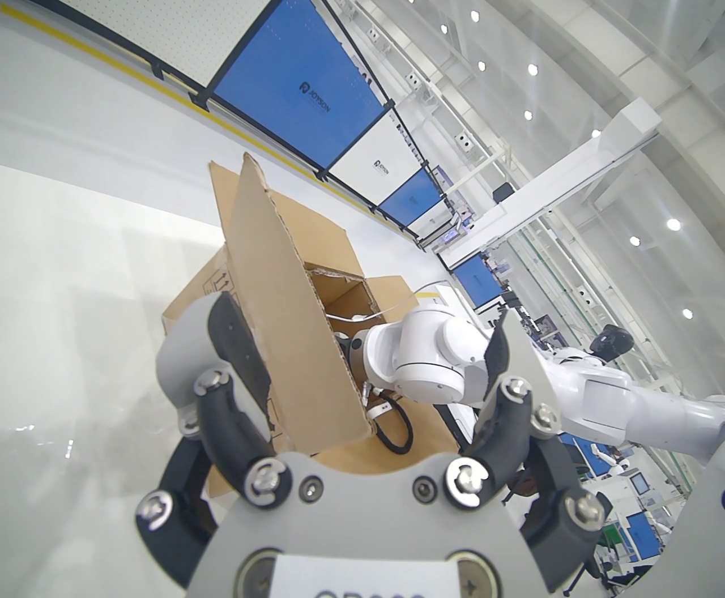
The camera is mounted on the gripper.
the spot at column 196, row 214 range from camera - 1.4 m
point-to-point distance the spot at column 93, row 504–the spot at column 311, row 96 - 2.9 m
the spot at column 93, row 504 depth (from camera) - 0.2 m
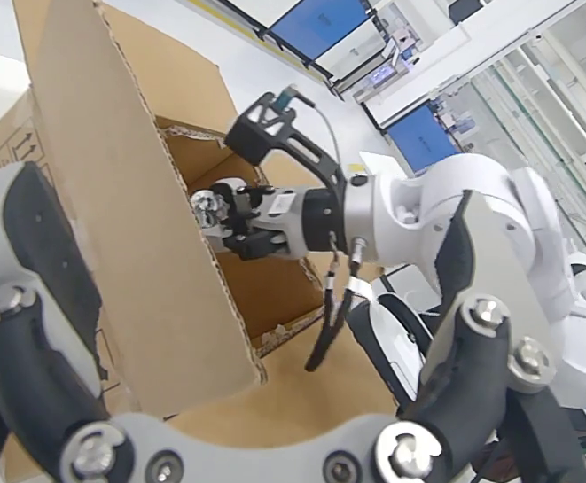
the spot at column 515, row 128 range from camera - 6.9 m
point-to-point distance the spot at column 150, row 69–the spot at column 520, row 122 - 7.7 m
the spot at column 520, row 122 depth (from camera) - 6.8 m
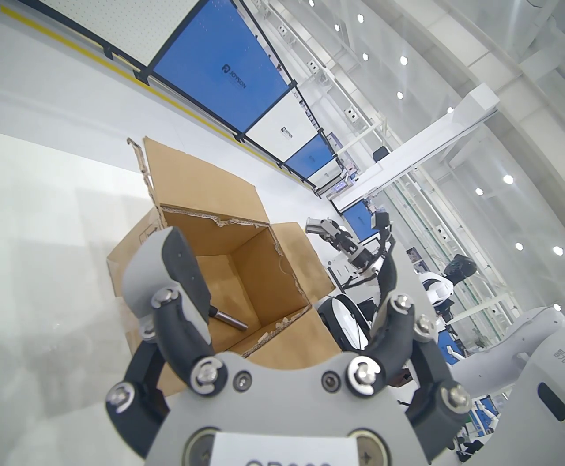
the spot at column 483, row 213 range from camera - 6.2 m
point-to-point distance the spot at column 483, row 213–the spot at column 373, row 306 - 6.5 m
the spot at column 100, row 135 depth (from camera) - 1.2 m
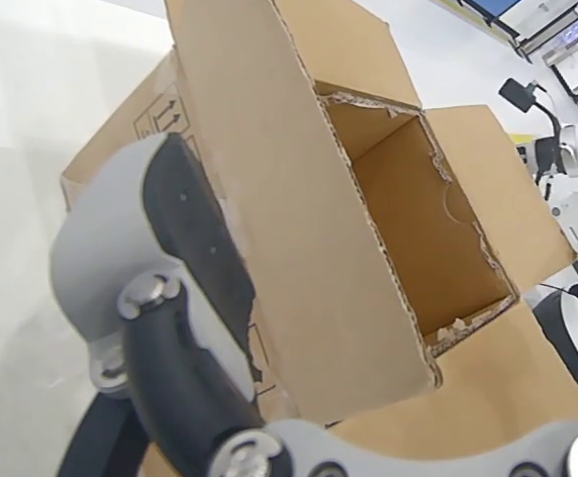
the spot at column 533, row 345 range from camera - 0.4 m
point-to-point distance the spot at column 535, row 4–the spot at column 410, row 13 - 2.5 m
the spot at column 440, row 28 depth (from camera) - 3.5 m
